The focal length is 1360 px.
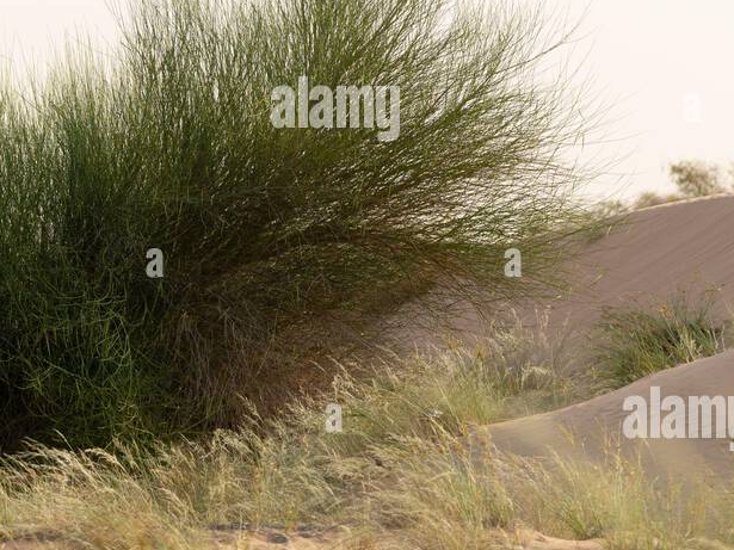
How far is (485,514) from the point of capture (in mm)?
8502

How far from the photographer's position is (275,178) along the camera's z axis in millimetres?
11371

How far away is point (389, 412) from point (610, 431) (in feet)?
6.73

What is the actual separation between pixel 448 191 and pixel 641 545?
4859 mm

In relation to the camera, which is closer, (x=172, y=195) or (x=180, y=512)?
(x=180, y=512)

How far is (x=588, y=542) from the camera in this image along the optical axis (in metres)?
8.36

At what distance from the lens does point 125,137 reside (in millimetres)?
11910

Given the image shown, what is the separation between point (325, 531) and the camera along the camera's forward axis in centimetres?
903

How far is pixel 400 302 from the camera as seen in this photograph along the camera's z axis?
1269cm

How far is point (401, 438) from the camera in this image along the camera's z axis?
1150cm

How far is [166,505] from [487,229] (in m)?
4.11

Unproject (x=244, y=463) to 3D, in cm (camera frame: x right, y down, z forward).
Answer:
(-101, 153, 1124)

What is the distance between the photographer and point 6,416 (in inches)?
448

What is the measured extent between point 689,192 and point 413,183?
112 feet

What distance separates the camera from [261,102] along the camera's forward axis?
446 inches

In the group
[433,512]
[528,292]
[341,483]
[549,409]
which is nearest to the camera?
[433,512]

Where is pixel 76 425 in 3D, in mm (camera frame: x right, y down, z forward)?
(-2346, 1210, 11060)

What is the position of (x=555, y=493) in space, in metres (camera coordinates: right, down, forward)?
(1.26, 1.45, 9.26)

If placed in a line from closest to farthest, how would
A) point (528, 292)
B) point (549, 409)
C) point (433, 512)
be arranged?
1. point (433, 512)
2. point (528, 292)
3. point (549, 409)

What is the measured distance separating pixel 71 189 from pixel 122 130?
2.37ft

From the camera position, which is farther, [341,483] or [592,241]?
[592,241]

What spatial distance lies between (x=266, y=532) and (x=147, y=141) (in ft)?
13.7

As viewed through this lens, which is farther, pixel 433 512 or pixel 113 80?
pixel 113 80
